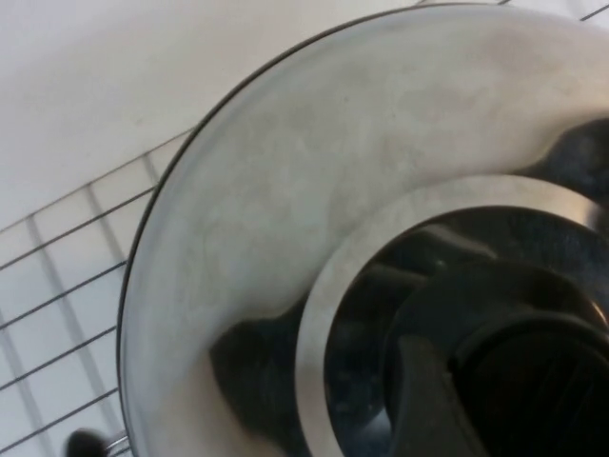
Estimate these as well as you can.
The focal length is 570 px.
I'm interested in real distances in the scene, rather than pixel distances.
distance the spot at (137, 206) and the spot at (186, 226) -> ~26.6 cm
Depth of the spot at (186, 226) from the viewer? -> ~21.6 cm
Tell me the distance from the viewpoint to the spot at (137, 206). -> ~46.6 cm
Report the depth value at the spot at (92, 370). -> ~44.1 cm
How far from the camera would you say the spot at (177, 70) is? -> ~39.1 cm
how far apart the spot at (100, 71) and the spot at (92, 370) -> ~22.4 cm
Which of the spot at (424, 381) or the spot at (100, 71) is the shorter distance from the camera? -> The spot at (424, 381)
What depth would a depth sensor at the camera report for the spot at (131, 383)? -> ~21.0 cm
